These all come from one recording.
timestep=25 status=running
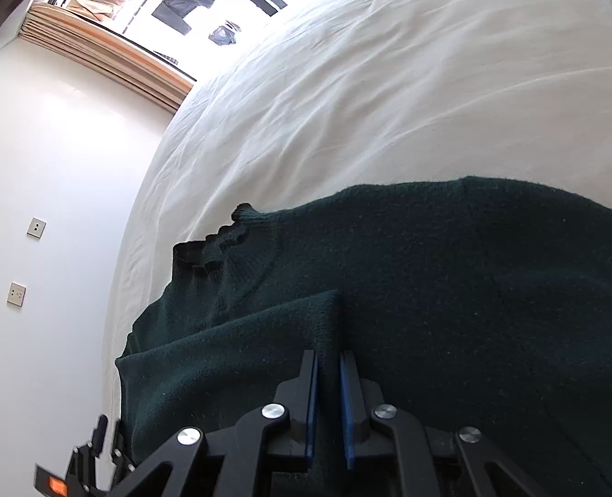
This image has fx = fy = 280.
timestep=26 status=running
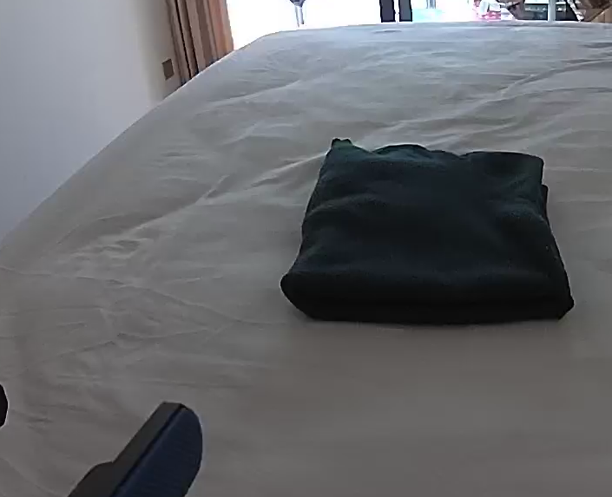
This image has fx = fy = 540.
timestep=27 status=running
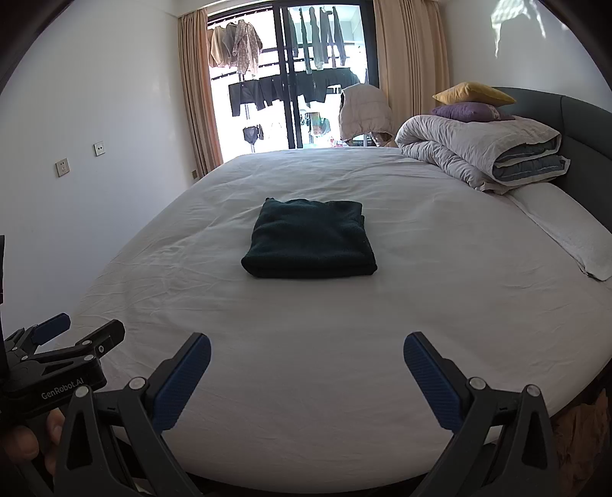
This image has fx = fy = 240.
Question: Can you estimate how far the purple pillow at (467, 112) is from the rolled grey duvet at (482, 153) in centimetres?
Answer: 36.2 cm.

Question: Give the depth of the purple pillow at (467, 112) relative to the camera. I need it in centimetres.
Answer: 80.5 cm.

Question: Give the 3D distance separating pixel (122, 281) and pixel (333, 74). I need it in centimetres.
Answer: 345.2 cm.

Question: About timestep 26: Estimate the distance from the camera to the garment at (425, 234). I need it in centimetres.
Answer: 48.5 cm.

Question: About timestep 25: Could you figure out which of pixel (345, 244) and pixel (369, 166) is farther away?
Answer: Pixel (369, 166).

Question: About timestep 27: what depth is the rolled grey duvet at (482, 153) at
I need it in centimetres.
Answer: 69.2 cm.

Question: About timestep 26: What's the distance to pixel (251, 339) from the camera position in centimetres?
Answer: 45.2 cm.

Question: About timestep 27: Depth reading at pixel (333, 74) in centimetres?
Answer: 243.8 cm.

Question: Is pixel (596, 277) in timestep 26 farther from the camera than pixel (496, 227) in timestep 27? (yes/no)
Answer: No.

